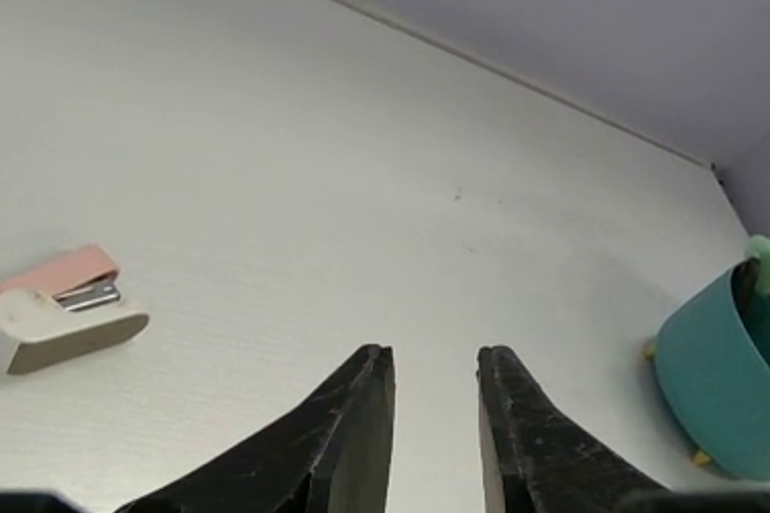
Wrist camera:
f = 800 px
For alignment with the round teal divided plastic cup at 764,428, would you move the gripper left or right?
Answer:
Right.
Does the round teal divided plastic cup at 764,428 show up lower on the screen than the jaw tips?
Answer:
Yes.
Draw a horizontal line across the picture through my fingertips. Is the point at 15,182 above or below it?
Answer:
Above.
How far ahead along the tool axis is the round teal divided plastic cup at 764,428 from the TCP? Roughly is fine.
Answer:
Roughly 170 mm.
